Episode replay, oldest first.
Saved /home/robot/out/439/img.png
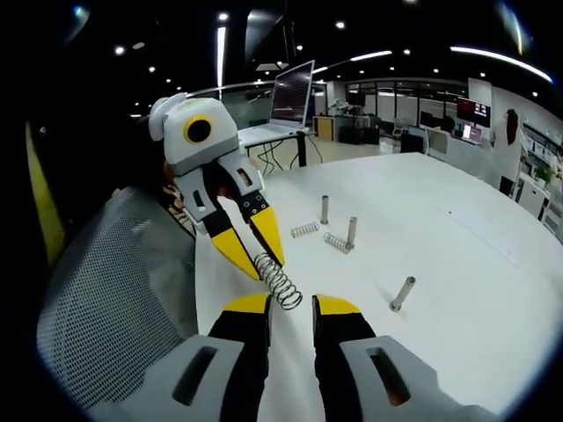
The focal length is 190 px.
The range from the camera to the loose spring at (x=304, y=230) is 347 millimeters.
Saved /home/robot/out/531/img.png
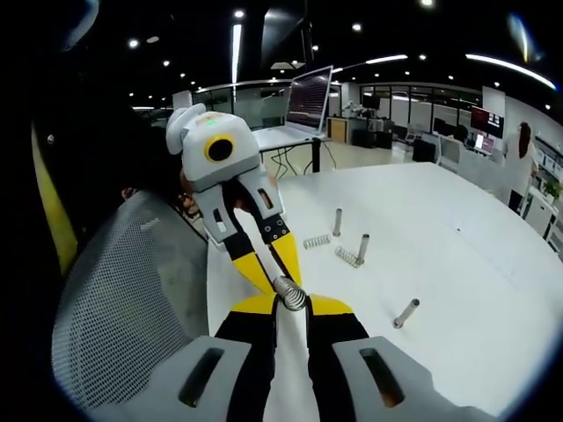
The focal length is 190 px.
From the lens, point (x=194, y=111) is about 147 millimeters away.
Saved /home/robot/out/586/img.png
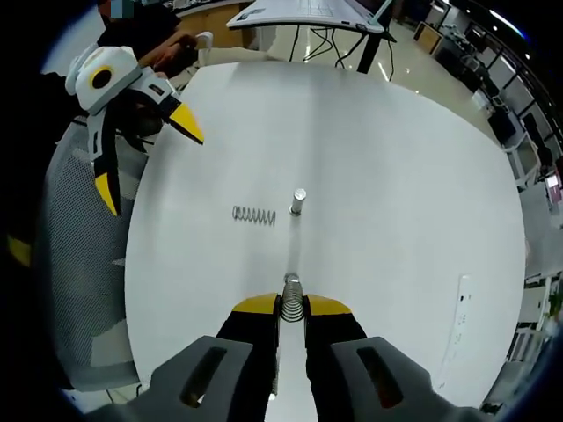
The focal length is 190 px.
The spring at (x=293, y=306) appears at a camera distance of 107 millimeters.
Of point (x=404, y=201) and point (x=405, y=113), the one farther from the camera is point (x=405, y=113).
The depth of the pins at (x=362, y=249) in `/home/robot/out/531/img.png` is 284 millimeters.
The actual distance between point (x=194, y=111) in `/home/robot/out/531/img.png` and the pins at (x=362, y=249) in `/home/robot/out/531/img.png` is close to 300 millimeters.
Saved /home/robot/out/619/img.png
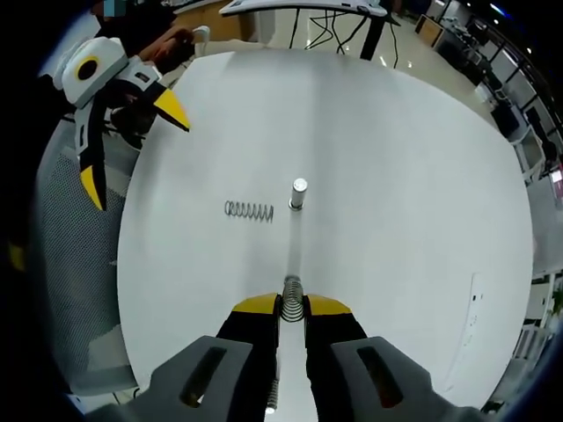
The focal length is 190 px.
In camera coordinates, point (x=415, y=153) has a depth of 226 millimeters.
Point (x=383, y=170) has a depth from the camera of 217 millimeters.
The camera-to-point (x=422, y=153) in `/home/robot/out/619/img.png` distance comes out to 227 millimeters.
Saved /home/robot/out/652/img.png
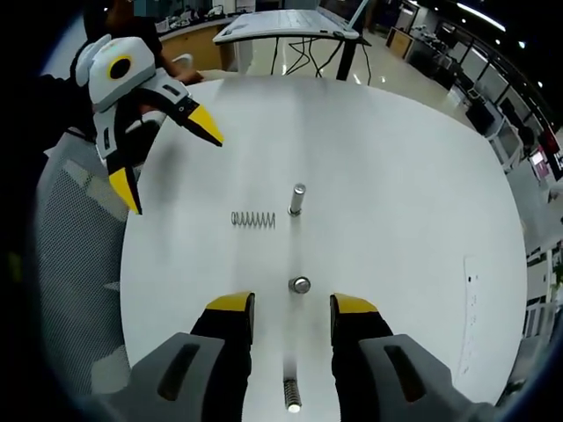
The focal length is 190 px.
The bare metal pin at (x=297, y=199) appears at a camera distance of 192 millimeters.
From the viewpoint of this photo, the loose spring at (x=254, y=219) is 225 millimeters away.
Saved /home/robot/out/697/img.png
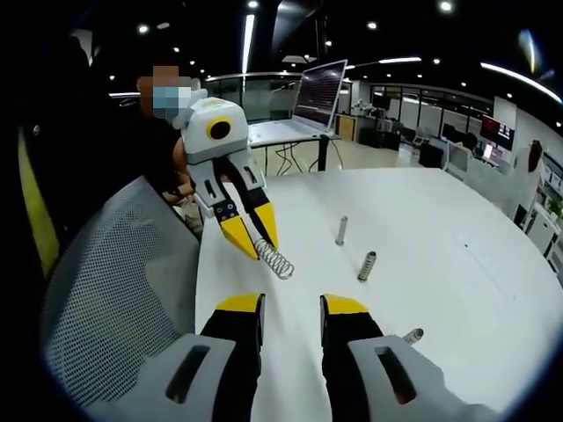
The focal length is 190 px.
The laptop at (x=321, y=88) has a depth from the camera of 514 millimeters.
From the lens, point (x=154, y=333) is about 155 millimeters away.
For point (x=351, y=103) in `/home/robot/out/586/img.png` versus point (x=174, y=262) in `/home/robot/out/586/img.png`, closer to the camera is point (x=174, y=262) in `/home/robot/out/586/img.png`.
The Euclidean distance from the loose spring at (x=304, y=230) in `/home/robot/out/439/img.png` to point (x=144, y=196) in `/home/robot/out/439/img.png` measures 306 millimeters.
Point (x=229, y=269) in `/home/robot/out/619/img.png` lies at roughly 189 millimeters from the camera.
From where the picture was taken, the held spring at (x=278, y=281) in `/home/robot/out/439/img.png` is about 127 millimeters away.
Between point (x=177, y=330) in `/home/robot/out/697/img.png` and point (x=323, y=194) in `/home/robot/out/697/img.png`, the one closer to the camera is point (x=177, y=330) in `/home/robot/out/697/img.png`.
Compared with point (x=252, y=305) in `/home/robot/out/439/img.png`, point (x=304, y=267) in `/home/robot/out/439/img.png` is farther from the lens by 188 millimeters.
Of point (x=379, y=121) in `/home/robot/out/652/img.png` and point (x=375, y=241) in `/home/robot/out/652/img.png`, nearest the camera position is point (x=375, y=241) in `/home/robot/out/652/img.png`.
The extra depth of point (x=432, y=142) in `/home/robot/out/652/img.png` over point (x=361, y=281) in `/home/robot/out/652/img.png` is 112 millimeters.
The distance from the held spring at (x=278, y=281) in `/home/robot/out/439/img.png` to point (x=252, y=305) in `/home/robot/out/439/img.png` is 39 millimeters.
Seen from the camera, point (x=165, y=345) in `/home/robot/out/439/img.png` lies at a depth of 150 millimeters.
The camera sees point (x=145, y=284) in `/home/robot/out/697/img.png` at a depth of 182 millimeters.
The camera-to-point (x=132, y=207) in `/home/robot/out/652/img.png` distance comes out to 124 millimeters.
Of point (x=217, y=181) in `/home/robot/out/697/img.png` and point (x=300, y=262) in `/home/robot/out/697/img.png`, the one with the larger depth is point (x=300, y=262) in `/home/robot/out/697/img.png`.
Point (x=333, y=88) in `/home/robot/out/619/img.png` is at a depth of 249 millimeters.
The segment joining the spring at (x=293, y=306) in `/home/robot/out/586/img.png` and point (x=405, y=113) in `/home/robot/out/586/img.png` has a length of 411 millimeters.
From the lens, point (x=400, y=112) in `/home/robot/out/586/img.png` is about 293 millimeters away.
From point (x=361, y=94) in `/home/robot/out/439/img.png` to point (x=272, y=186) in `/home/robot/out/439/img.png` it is 5293 millimeters.
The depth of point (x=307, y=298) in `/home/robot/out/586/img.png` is 108 millimeters.
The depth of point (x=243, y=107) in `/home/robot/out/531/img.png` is 5207 millimeters.
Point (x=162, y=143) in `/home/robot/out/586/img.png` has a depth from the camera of 256 millimeters.
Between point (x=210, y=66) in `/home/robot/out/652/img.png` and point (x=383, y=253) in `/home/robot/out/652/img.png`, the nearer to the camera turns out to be point (x=383, y=253) in `/home/robot/out/652/img.png`.
